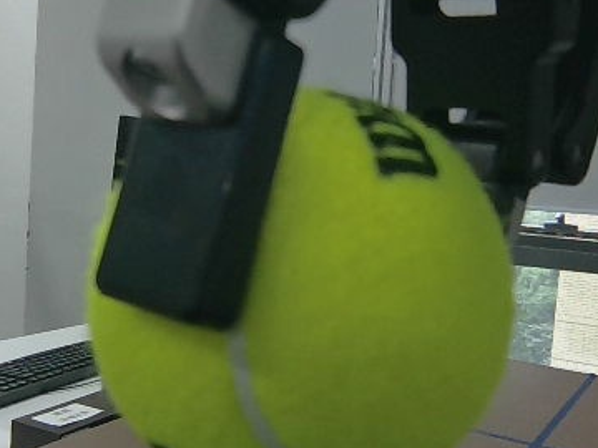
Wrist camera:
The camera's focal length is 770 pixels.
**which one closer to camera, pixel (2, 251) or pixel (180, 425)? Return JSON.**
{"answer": "pixel (180, 425)"}

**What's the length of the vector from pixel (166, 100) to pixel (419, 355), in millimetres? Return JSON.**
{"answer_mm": 48}

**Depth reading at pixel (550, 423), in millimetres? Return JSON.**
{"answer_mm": 960}

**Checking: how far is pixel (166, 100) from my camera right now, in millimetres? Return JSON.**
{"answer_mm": 98}

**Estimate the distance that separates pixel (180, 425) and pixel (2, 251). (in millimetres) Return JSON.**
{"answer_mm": 2411}

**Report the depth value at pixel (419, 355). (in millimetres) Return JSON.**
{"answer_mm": 105}

